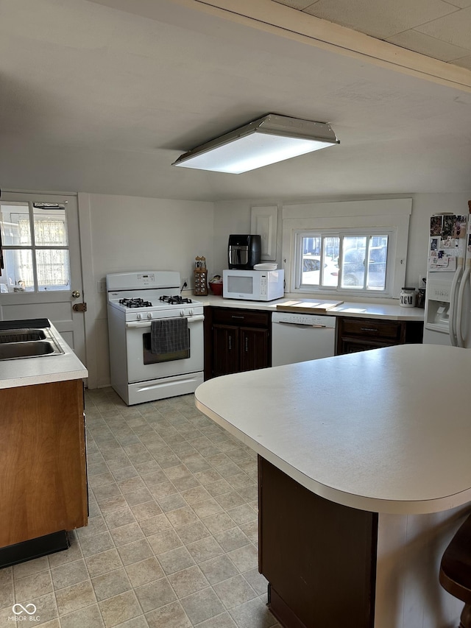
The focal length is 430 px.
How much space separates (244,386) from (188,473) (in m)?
1.39

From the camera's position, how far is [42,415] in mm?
1961

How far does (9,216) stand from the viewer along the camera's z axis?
146 inches

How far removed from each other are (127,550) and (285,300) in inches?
112

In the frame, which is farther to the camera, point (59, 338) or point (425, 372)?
point (59, 338)

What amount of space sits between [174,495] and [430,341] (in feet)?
6.91

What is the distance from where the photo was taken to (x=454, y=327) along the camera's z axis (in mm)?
2936

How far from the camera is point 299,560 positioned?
1411 millimetres

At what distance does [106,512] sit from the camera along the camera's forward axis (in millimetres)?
2352

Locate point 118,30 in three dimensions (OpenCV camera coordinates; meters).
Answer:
(-0.37, -0.89, 1.34)

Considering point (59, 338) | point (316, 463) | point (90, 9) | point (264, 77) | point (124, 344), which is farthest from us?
point (124, 344)

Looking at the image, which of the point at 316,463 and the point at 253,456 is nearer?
the point at 316,463

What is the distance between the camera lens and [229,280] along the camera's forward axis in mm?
4367

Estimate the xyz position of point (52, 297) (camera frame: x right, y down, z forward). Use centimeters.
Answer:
(-170, -15, 398)

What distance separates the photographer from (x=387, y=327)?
346 centimetres

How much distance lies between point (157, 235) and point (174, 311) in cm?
101

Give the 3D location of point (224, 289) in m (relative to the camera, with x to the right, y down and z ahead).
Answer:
(-0.11, -0.25, 4.41)

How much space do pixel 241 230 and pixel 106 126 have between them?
7.82ft

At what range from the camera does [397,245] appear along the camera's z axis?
391 cm

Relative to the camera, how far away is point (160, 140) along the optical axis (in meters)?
2.82

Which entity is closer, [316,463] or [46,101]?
[316,463]

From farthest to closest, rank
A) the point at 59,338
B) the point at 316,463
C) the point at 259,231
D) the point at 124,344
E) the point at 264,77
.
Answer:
the point at 259,231 → the point at 124,344 → the point at 59,338 → the point at 264,77 → the point at 316,463

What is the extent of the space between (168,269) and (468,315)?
2903 millimetres
